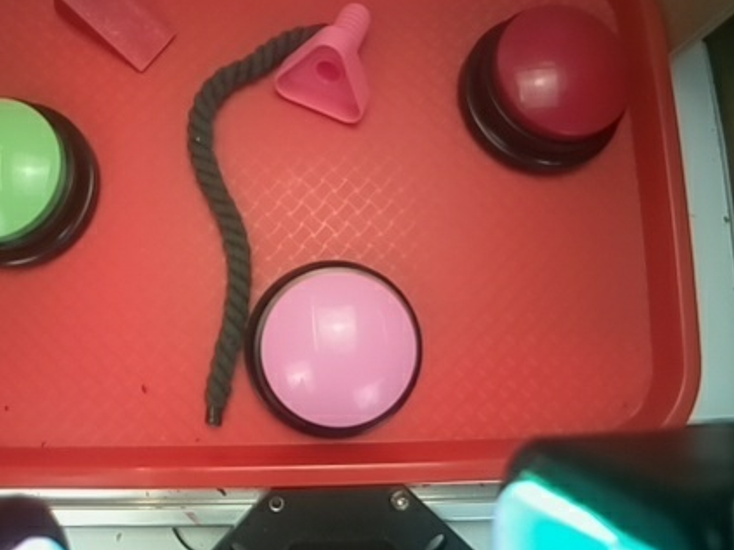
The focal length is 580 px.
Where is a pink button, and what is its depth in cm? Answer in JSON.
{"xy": [339, 344], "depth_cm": 25.3}
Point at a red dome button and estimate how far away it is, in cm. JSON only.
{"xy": [557, 72], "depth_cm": 26.5}
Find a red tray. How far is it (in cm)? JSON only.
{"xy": [493, 370], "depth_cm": 28.8}
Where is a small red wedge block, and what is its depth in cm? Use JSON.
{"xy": [113, 14], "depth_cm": 30.4}
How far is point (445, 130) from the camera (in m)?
0.299
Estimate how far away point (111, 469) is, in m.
0.273
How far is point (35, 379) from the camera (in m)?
0.289
